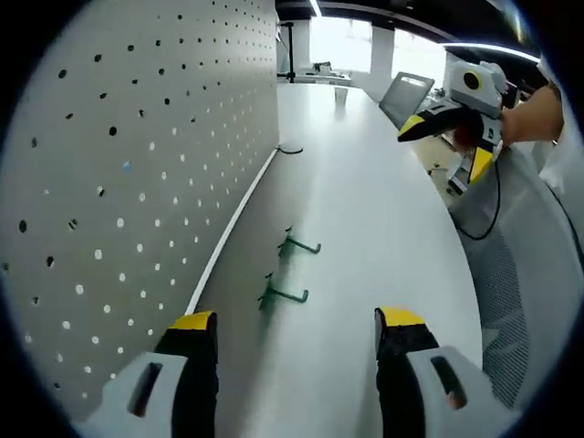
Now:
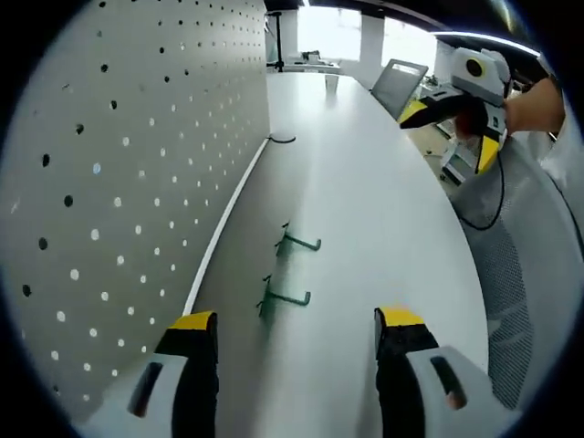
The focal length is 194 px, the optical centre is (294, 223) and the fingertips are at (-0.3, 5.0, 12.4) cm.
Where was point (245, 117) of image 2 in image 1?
[257, 127]
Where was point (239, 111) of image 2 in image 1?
[251, 123]
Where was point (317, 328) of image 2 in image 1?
[313, 325]
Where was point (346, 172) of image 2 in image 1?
[350, 183]
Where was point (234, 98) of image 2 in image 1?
[247, 110]
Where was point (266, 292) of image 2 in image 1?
[267, 288]
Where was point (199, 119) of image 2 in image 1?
[214, 128]
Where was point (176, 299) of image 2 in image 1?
[179, 302]
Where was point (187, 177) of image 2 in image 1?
[201, 180]
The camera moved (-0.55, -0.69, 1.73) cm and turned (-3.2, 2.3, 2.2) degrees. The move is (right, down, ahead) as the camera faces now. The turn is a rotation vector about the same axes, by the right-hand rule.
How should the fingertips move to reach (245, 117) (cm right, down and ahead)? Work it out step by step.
In image 1: (257, 127)
Lens distortion: too large to triangulate
Depth: about 24.8 cm
Right of the camera: about -7.1 cm
Down from the camera: about -15.6 cm
From the fingertips = (right, down, depth) - fingertips = (-7.1, -15.6, 24.8) - (-0.3, 5.0, 12.4) = (-6.8, -20.6, 12.4) cm
Would closing now pinch that exact spot? no
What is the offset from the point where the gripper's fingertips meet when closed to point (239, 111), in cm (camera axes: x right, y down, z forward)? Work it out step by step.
In image 1: (251, 123)
Lens distortion: too large to triangulate
Depth: about 22.2 cm
Right of the camera: about -7.4 cm
Down from the camera: about -15.0 cm
From the fingertips = (right, down, depth) - fingertips = (-7.4, -15.0, 22.2) - (-0.3, 5.0, 12.4) = (-7.1, -20.0, 9.8) cm
Would closing now pinch that exact spot? no
